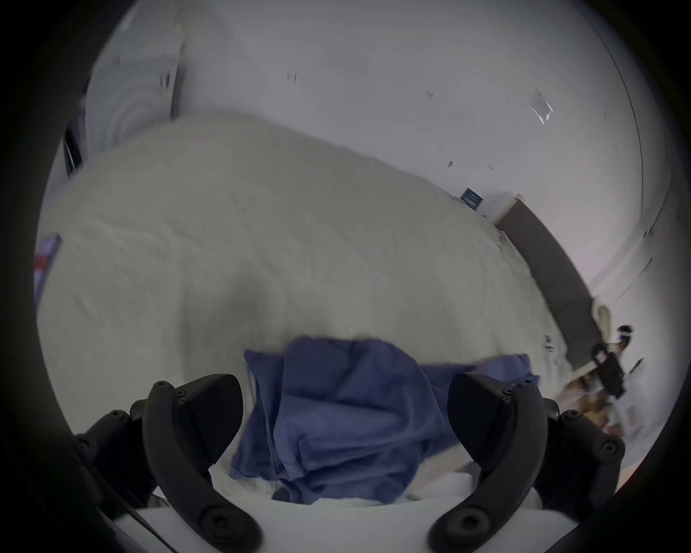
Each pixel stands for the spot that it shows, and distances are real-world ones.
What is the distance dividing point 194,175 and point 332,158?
0.49 metres

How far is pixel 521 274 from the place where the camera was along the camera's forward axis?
2.713 feet

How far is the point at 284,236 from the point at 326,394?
24.1 centimetres

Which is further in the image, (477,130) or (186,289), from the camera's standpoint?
(477,130)

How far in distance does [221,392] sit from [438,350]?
334mm

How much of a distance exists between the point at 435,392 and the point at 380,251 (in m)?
0.28

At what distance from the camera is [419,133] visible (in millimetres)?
859

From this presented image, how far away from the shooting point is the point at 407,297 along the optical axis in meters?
0.36

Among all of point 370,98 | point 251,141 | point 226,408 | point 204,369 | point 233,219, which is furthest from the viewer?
point 370,98

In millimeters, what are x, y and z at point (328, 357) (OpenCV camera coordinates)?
(-20, 92, 220)

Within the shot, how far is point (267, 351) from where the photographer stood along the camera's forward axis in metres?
0.21

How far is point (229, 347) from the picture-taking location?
18.8 cm

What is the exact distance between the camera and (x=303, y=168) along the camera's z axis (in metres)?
0.50

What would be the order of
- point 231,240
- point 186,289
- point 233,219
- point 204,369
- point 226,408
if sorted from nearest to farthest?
point 226,408, point 204,369, point 186,289, point 231,240, point 233,219

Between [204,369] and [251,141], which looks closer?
[204,369]

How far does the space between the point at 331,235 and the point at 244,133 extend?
0.58 m

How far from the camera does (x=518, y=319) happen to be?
0.54 metres

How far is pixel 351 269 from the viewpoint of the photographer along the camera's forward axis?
0.34 meters

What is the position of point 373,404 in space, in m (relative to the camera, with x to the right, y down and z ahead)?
(0.029, 0.135, 0.189)

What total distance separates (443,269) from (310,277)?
347 millimetres

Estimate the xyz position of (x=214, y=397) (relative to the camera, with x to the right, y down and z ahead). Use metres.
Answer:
(-0.052, 0.047, 0.060)

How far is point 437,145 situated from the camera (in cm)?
90.5

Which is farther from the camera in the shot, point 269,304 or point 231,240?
point 231,240
